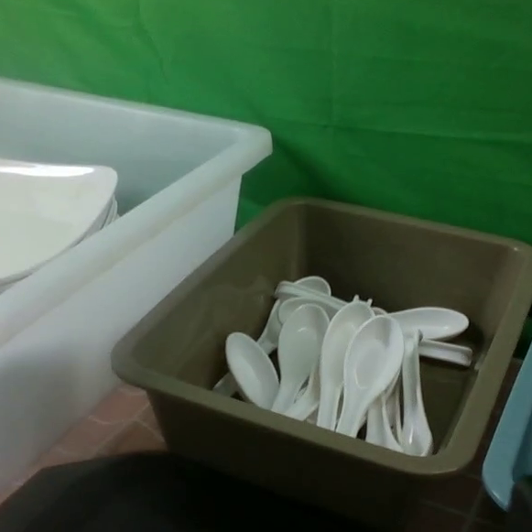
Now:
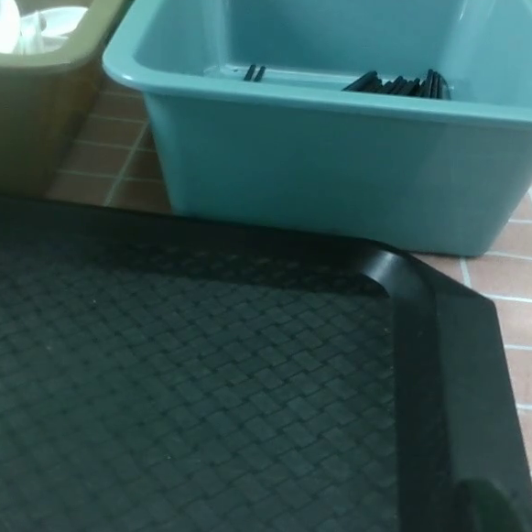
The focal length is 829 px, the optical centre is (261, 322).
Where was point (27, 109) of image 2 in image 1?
[411, 489]
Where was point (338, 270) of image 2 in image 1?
out of view
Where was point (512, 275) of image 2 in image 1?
out of view
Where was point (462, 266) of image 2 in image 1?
out of view
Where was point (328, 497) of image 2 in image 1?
out of view
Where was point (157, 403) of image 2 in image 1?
out of view
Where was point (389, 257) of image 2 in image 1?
out of view
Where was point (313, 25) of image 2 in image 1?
out of view
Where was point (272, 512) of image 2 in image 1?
out of view
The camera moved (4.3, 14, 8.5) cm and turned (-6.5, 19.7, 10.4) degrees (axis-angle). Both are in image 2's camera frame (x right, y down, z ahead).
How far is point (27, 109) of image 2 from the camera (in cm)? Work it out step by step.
In image 1: (411, 489)
Lens distortion: small
Corrected for the turn = (411, 489) rotated by (6.5, -19.7, -10.4) degrees = (143, 388)
Shift in y = 388 − 109 = 279 px
Pixels from centre = 388 − 322 = 66 px
Depth = (focal length × move down − pixels from centre × move ahead) ÷ shift = (829 × 14 − 66 × 8.5) ÷ 279 = (11606 − 561) ÷ 279 = 11045 ÷ 279 = 39.6 cm
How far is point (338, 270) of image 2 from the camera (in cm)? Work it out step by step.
In image 1: out of view, so can't triangulate
Depth ≈ 43.0 cm
